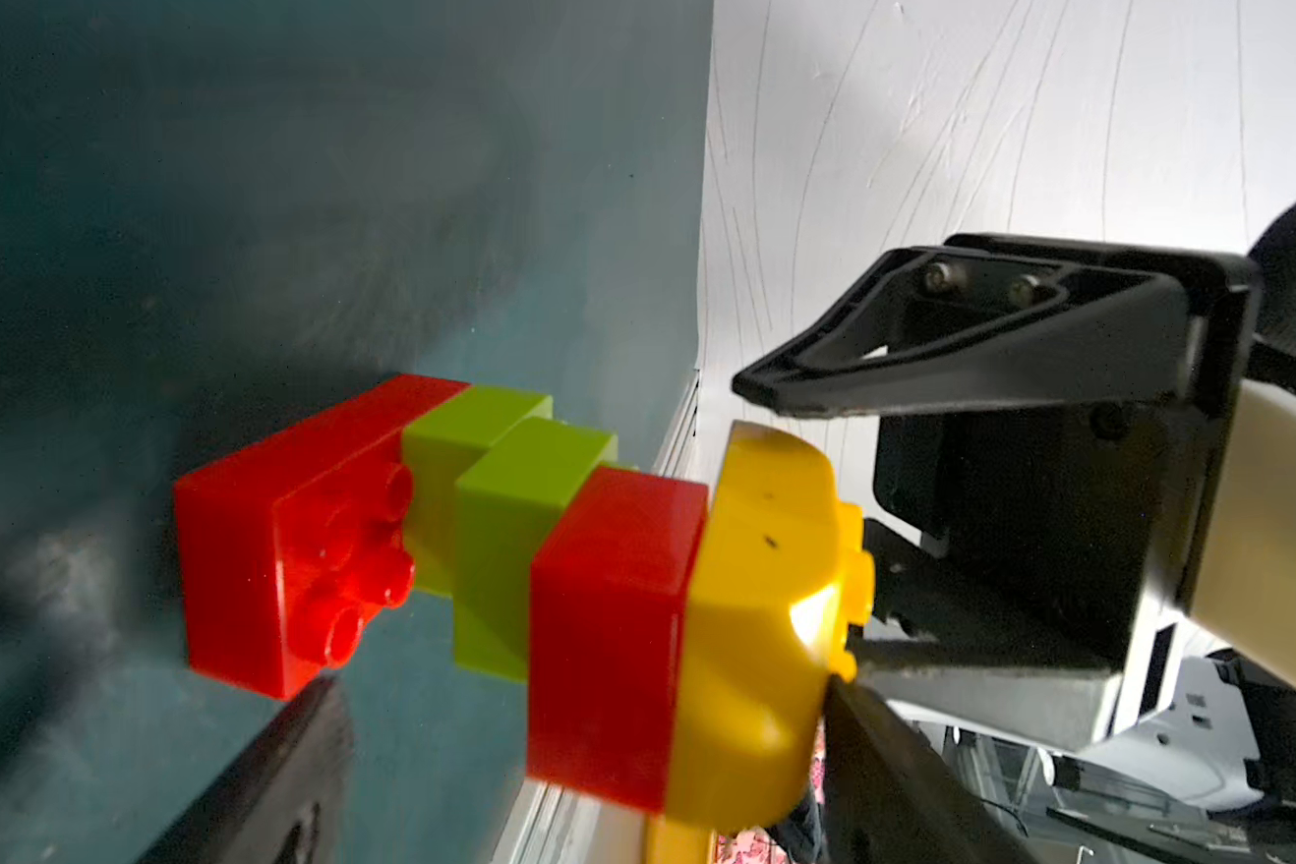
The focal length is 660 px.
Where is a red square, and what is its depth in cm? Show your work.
Location: (613, 566)
Edge pixels: (530, 626), (681, 648)
Size in the image = √((681 − 530)² + (648 − 626)²) = 153 px
Physical size ≈ 1.8 cm
Depth = focal length × physical size / size in the image = 660 × 1.8 / 153 = 7.8 cm
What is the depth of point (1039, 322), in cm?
12.7
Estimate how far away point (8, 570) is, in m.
0.08
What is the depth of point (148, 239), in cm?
8.8
